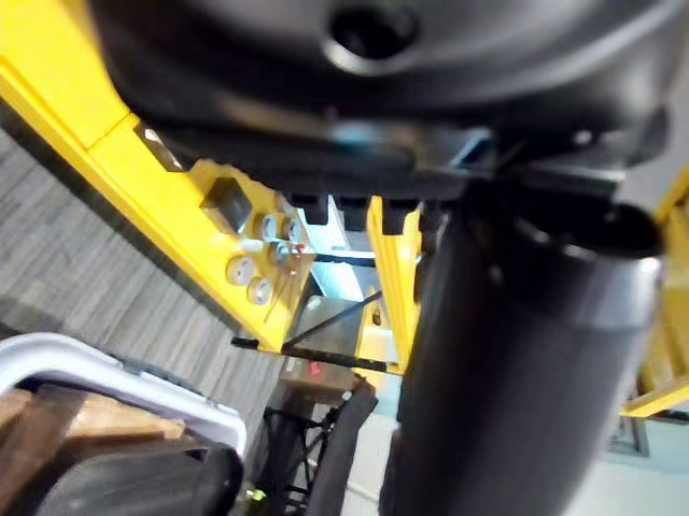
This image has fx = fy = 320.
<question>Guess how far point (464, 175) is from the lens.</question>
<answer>Its depth is about 56 mm.</answer>
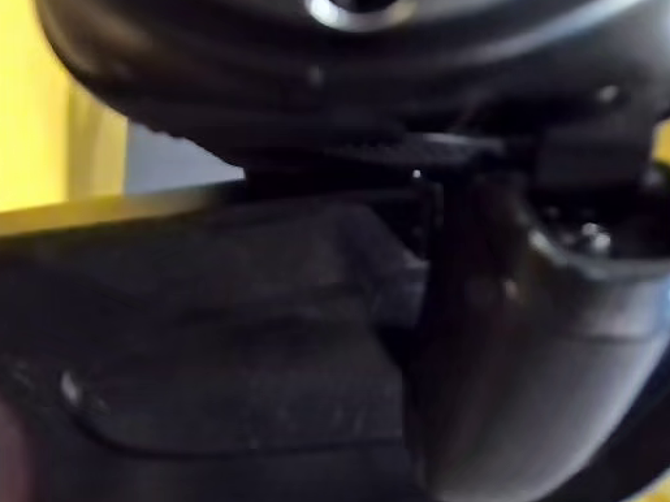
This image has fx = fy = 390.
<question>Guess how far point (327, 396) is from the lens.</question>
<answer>Its depth is about 96 mm.</answer>
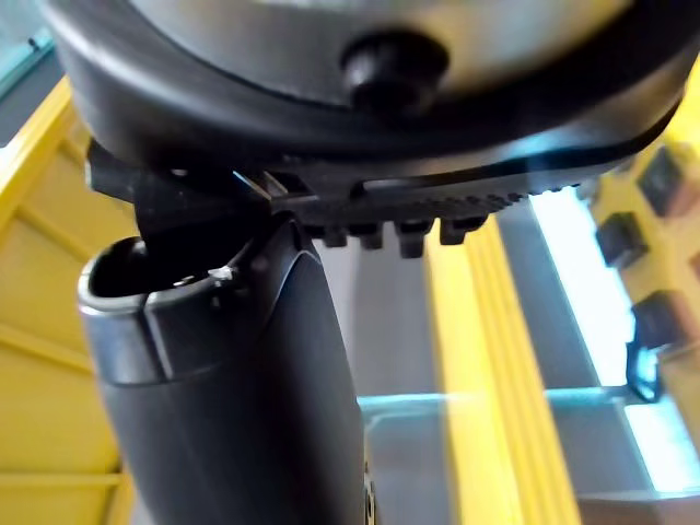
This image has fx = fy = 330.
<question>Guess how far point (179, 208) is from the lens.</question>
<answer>Its depth is about 70 mm.</answer>
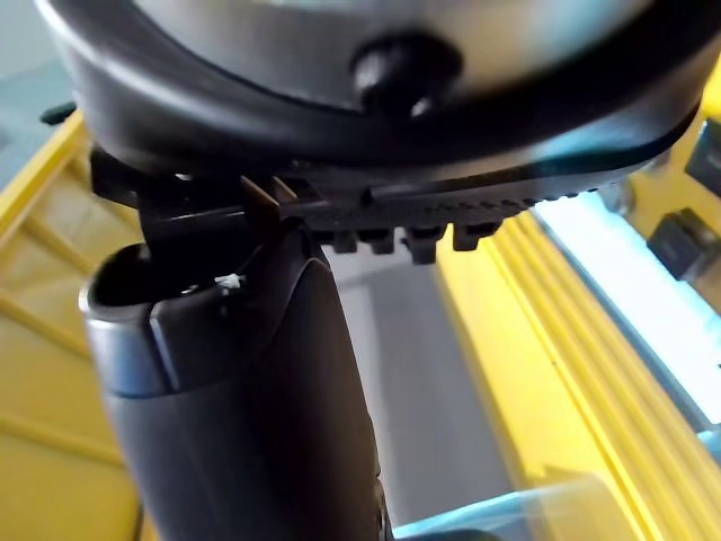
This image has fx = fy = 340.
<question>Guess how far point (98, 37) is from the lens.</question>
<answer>Its depth is about 48 mm.</answer>
